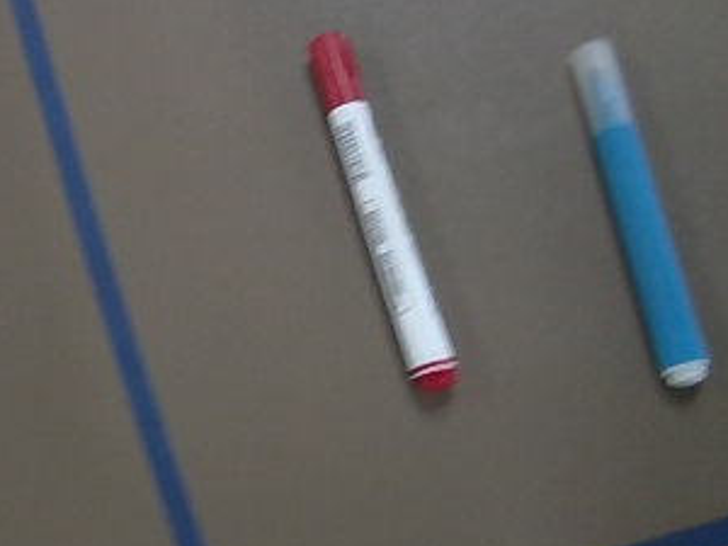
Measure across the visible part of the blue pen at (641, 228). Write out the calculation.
True span ≈ 13.7 cm
Endpoints: (585, 45), (691, 386)
Span in pixels = √((691 - 585)² + (386 - 45)²) = 357 px
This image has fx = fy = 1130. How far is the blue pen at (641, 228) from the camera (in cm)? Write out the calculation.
Depth = focal length × true span / span in pixels = 1130 × 13.7 / 357 = 43.4 cm
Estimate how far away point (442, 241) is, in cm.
42.1
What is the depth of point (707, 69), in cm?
42.9
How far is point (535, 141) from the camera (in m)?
0.428
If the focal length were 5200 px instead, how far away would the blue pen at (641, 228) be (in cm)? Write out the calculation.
Depth = focal length × true span / span in pixels = 5200 × 13.7 / 357 = 199.6 cm
